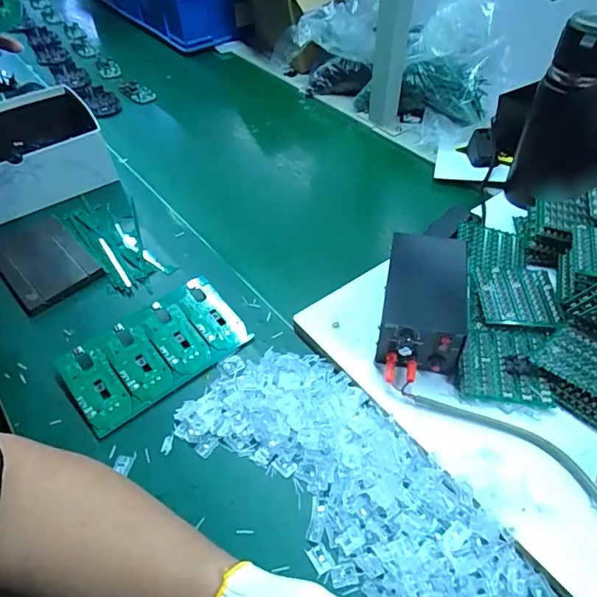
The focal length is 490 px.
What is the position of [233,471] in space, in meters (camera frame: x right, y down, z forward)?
(-0.061, 0.161, 0.454)

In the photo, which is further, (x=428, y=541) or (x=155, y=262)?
(x=155, y=262)

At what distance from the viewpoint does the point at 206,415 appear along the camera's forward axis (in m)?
0.481

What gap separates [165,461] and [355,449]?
179 mm

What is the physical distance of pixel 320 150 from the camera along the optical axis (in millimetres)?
1041

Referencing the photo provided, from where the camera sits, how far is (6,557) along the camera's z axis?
0.347 meters

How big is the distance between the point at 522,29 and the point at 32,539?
1085 millimetres

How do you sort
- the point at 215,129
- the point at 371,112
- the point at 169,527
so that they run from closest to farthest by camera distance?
the point at 169,527
the point at 371,112
the point at 215,129

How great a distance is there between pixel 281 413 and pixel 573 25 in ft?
1.785

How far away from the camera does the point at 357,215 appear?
1.078m

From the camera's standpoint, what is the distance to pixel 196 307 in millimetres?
563

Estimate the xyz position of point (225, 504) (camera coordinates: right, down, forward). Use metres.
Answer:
(-0.065, 0.183, 0.434)

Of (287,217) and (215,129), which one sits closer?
(215,129)

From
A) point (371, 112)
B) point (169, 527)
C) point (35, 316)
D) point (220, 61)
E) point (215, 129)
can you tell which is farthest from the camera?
point (220, 61)

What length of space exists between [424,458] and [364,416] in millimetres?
67

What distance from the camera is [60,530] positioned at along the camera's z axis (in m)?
0.351

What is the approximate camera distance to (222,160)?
1.048 meters

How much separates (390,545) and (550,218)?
423 mm

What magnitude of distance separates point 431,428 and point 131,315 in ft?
1.152

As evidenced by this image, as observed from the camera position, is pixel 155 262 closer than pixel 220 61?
Yes

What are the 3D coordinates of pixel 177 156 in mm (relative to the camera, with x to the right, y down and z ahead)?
(-252, -297, 1019)

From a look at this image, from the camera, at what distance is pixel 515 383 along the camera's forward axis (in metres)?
0.480

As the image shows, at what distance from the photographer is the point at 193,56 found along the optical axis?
1.133m
